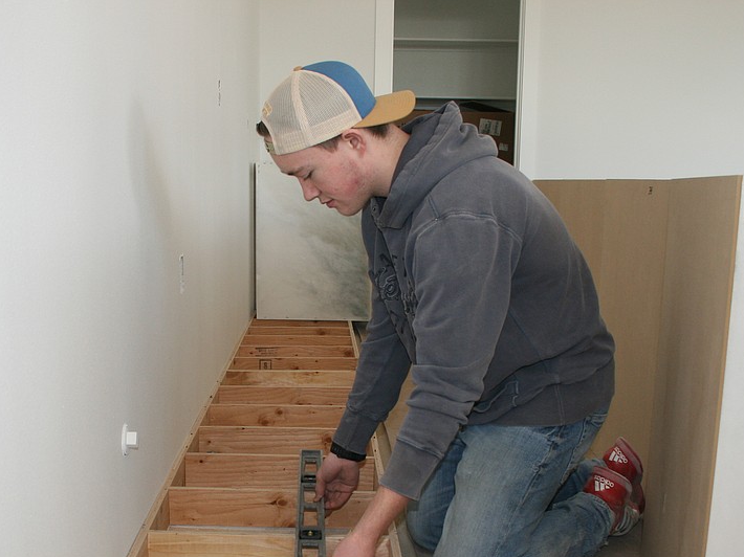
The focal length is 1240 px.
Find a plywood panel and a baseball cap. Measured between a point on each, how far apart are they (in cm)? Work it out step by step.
Plywood panel: at (686, 401), depth ≈ 208.6 cm
Baseball cap: at (326, 106), depth ≈ 183.8 cm
Difference across the image ≈ 75.7 cm
Depth difference = 208.6 - 183.8 = 24.8 cm
Straight-line distance = sqrt(difference across the image^2 + depth difference^2) = sqrt(75.7^2 + 24.8^2) = 79.7 cm
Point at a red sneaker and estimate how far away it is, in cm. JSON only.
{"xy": [628, 469], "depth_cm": 249.8}
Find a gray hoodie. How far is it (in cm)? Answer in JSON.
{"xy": [471, 305], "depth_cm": 180.7}
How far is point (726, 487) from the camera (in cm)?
185.0
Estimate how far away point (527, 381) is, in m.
2.17
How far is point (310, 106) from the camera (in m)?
1.84
